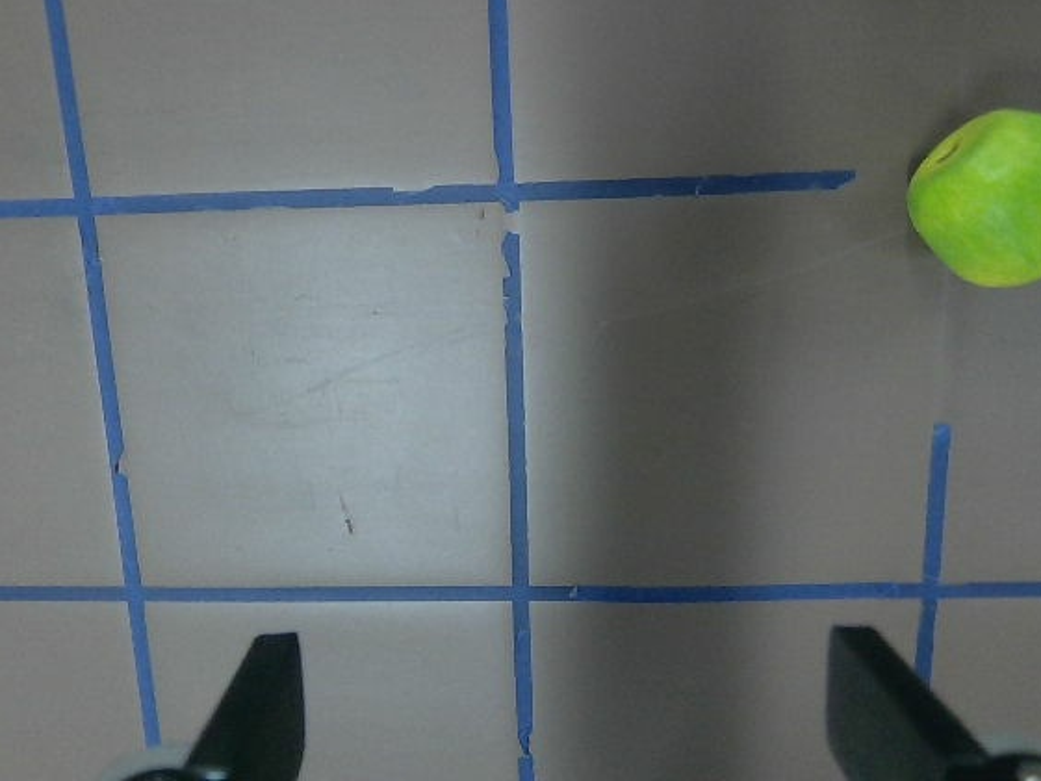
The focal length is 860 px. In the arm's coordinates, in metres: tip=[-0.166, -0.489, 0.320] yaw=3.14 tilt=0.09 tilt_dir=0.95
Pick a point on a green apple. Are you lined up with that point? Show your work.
Green apple: pixel (997, 188)
Where the gripper would land: (549, 332)
Offset right in the image ≈ 0.203 m
Offset up in the image ≈ 0.076 m
Image right, in the arm's axes = (cos(yaw), sin(yaw)) = (cos(3.14), sin(3.14)) = (-1.000, 0.002)
Image up, in the arm's axes = (-sin(yaw), cos(yaw)) = (-0.002, -1.000)
Move = offset right × image right + offset up × image up = 0.203 × (-1.000, 0.002) + 0.076 × (-0.002, -1.000) = (-0.203, -0.076) m
Target = tip + move = (-0.166, -0.489) + (-0.203, -0.076) = (-0.369, -0.565) m
Distance to move = √((-0.203)² + (-0.076)²) = 0.217 m
Lined up (within 0.02 m)? 0.217 ≥ 0.02, so no
